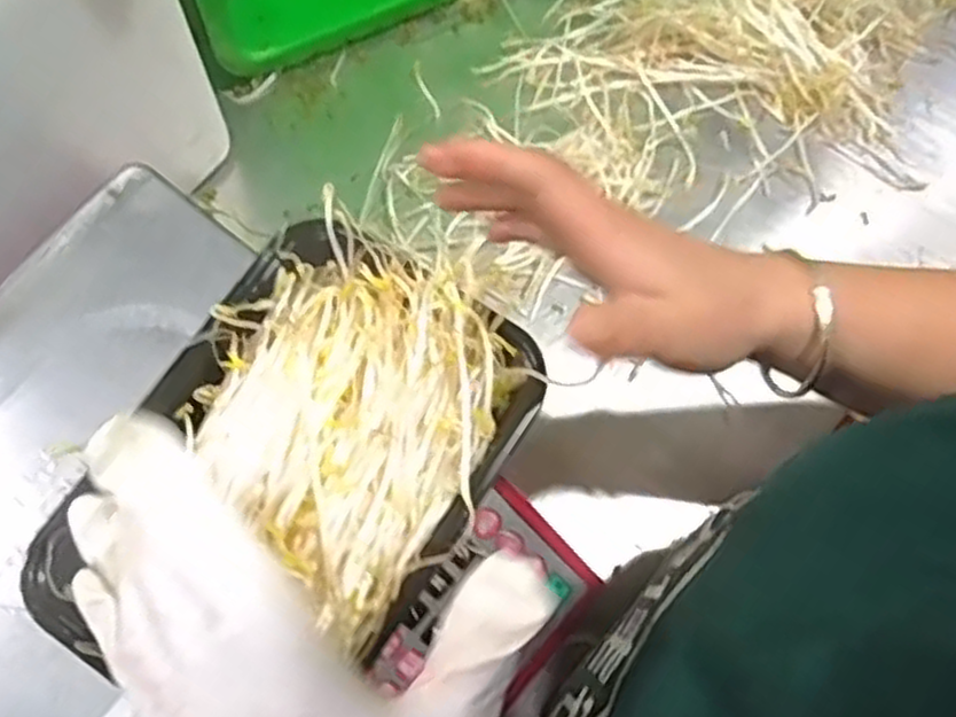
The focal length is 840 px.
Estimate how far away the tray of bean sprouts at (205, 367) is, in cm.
30.0
